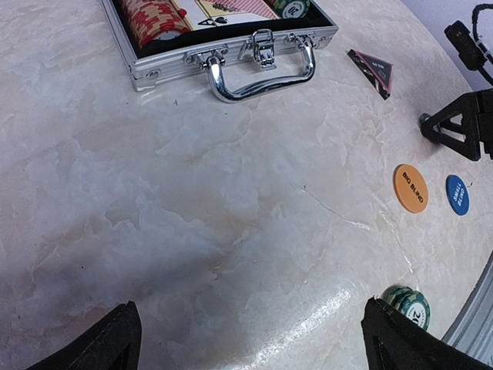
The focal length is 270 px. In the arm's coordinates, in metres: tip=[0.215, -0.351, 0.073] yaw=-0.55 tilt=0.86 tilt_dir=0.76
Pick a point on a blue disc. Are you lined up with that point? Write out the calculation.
Blue disc: pixel (457, 194)
Where the gripper would land if it went straight down: (218, 307)
Offset right in the picture ≈ 0.273 m
Offset up in the picture ≈ 0.090 m
Picture right, in the arm's axes = (cos(yaw), sin(yaw)) = (cos(-0.55), sin(-0.55)) = (0.853, -0.523)
Picture up, in the arm's axes = (-sin(yaw), cos(yaw)) = (0.523, 0.853)
Move = offset right × picture right + offset up × picture up = 0.273 × (0.853, -0.523) + 0.090 × (0.523, 0.853) = (0.280, -0.066) m
Goal = tip + move = (0.215, -0.351) + (0.280, -0.066) = (0.495, -0.417) m
Distance to move = √(0.280² + (-0.066)²) = 0.288 m
Lined up (within 0.02 m)? 0.288 ≥ 0.02, so no
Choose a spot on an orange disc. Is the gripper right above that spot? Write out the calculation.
Orange disc: pixel (410, 185)
Where the gripper would land if it went straight down: (218, 307)
Offset right in the picture ≈ 0.180 m
Offset up in the picture ≈ 0.094 m
Picture right, in the arm's axes = (cos(yaw), sin(yaw)) = (cos(-0.55), sin(-0.55)) = (0.853, -0.523)
Picture up, in the arm's axes = (-sin(yaw), cos(yaw)) = (0.523, 0.853)
Move = offset right × picture right + offset up × picture up = 0.180 × (0.853, -0.523) + 0.094 × (0.523, 0.853) = (0.203, -0.014) m
Goal = tip + move = (0.215, -0.351) + (0.203, -0.014) = (0.418, -0.365) m
Distance to move = √(0.203² + (-0.014)²) = 0.203 m
Lined up (within 0.02 m)? 0.203 ≥ 0.02, so no
